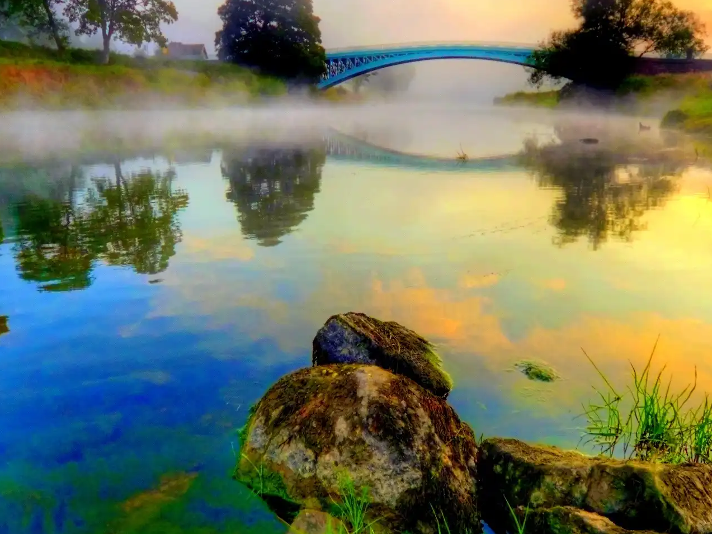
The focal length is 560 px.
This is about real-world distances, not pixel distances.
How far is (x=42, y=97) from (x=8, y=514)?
163ft

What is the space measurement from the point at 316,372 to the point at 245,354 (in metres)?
1.86

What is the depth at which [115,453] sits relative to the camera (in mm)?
4955

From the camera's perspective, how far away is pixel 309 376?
509cm

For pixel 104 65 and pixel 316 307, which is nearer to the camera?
pixel 316 307

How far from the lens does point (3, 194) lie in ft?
54.8

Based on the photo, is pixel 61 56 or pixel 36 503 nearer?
pixel 36 503

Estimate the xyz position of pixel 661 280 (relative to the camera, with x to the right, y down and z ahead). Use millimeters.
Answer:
(4967, 227, 9248)

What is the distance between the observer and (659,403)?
5.55m

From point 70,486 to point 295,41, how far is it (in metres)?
81.8

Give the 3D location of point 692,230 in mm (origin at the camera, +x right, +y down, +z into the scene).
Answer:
(7522, -827, 12711)

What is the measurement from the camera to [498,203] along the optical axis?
16.1 meters

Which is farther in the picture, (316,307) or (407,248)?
(407,248)

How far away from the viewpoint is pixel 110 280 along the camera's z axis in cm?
918

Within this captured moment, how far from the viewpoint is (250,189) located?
18.1m

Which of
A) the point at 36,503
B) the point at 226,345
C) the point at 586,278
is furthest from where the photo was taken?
the point at 586,278

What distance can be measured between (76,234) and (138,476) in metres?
9.04

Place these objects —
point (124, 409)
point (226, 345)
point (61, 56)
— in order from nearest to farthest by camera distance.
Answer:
point (124, 409) < point (226, 345) < point (61, 56)

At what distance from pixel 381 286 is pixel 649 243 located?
621 cm

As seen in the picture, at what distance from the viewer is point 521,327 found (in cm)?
761

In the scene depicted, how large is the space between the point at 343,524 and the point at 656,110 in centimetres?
7067

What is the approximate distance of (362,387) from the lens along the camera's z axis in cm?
461

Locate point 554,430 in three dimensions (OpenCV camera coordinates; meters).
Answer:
(1.88, 1.56, 5.38)
